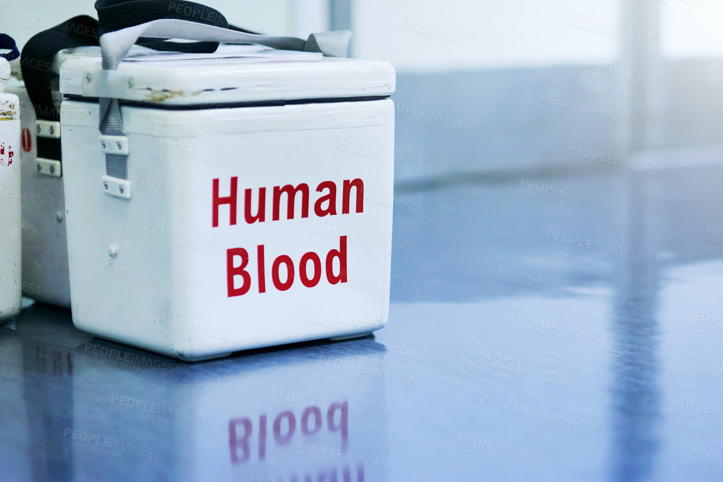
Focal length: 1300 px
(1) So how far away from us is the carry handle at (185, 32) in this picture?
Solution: 1.26 metres.
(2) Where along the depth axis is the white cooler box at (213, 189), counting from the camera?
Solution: 1.15 metres.
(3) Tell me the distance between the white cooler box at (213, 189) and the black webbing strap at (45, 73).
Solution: 0.27 metres.
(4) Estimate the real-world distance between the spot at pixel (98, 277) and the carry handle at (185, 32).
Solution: 0.25 metres.
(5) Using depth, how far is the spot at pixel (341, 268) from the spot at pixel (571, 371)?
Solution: 0.24 metres.
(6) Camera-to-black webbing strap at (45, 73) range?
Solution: 1.29 metres.
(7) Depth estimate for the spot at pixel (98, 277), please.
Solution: 1.23 metres.
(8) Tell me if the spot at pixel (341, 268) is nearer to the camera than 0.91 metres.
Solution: No.
